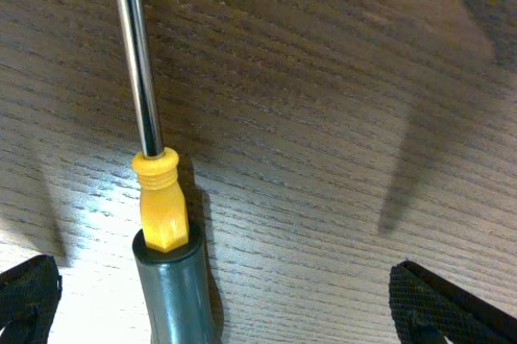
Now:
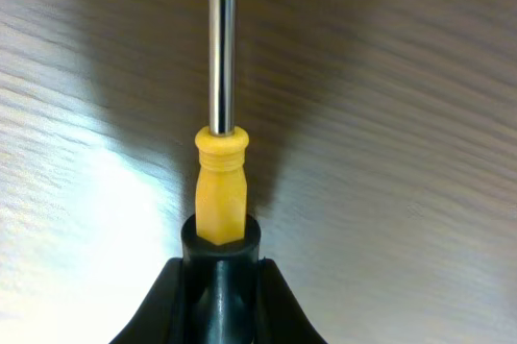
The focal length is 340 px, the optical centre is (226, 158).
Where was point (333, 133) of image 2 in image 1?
[330, 252]
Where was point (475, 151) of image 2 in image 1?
[448, 260]
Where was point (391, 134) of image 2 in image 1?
[378, 251]
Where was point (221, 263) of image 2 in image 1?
moved
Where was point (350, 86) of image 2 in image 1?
[344, 218]
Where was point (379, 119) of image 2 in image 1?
[368, 241]
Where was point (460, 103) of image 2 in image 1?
[432, 227]
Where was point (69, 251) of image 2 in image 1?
out of view
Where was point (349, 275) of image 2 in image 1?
out of view
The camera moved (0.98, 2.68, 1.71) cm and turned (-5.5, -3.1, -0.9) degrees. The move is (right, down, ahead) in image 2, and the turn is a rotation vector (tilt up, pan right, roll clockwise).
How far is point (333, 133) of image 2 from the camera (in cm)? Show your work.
In image 1: (330, 252)
Lens distortion: small
With the camera's turn undone = (330, 252) rotated by (5.5, 3.1, 0.9) degrees = (347, 221)
Parallax in y = 221 - 133 = 88 px
Pixels from centre = 221 - 158 = 63 px
Depth = (focal length * move down - pixels from centre * move ahead) / parallax = (340 * 2.68 - 63 * 1.71) / 88 = (911.2 - 107.73) / 88 = 803.47 / 88 = 9.1 cm
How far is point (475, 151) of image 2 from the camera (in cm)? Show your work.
In image 1: (448, 260)
Lens distortion: small
With the camera's turn undone = (448, 260) rotated by (5.5, 3.1, 0.9) degrees = (468, 232)
Parallax in y = 232 - 151 = 81 px
Pixels from centre = 232 - 158 = 74 px
Depth = (focal length * move down - pixels from centre * move ahead) / parallax = (340 * 2.68 - 74 * 1.71) / 81 = (911.2 - 126.54) / 81 = 784.66 / 81 = 9.7 cm
